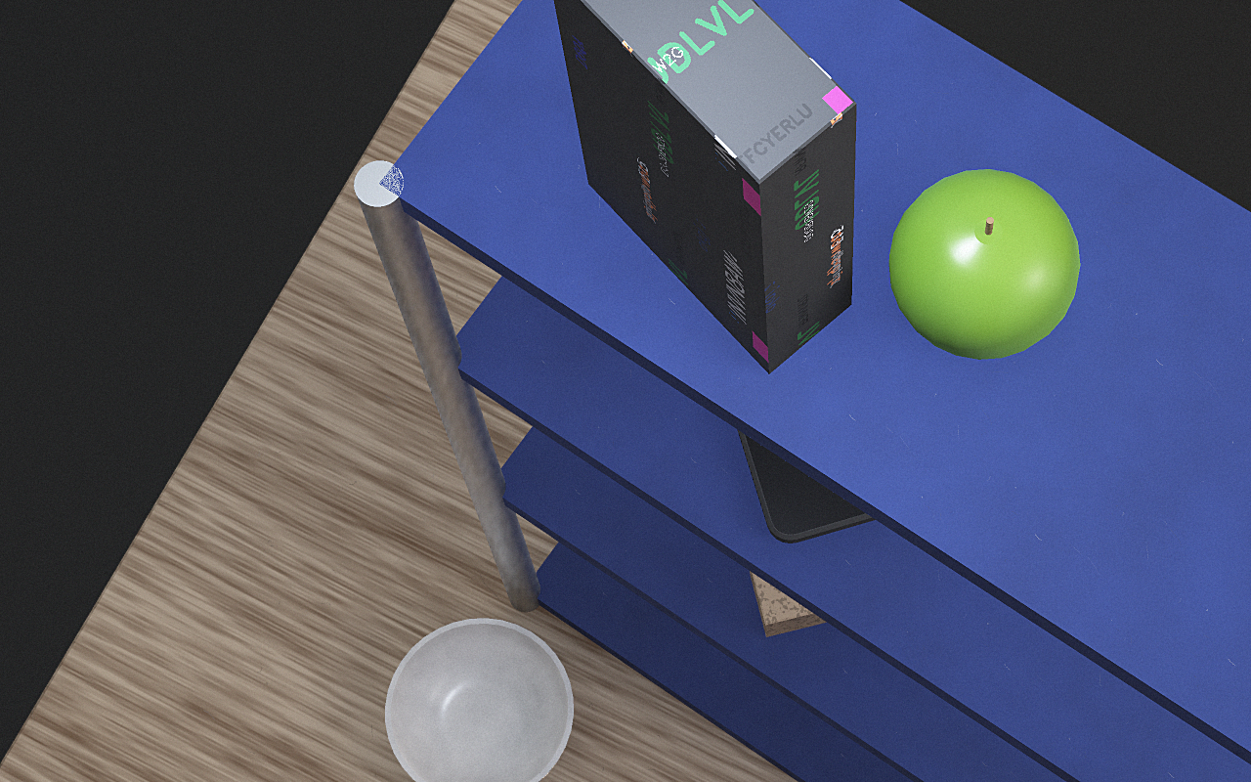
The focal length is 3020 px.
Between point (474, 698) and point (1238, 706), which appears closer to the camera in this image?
point (1238, 706)

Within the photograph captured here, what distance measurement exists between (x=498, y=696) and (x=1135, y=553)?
0.641 metres

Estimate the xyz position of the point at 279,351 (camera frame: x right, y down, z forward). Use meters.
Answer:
(-0.194, -0.022, 1.693)

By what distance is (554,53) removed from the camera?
110.8cm

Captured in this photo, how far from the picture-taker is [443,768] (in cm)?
160.1

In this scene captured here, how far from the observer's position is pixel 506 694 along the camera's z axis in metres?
1.616

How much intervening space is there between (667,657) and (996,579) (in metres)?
0.589

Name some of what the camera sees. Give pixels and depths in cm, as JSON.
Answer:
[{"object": "bowl", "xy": [479, 705], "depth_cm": 161.5}]

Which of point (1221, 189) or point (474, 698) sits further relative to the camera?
point (1221, 189)

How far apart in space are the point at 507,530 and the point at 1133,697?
15.36 inches

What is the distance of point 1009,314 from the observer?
1.012 m

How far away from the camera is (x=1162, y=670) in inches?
40.13

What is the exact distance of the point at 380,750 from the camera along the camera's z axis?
5.299 ft

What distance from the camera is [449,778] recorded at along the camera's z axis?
1596 mm

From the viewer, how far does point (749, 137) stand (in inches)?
35.57

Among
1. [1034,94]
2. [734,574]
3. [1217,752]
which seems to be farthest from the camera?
[734,574]

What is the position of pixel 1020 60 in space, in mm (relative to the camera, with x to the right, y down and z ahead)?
(322, -269, 2459)

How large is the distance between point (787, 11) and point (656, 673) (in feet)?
1.892
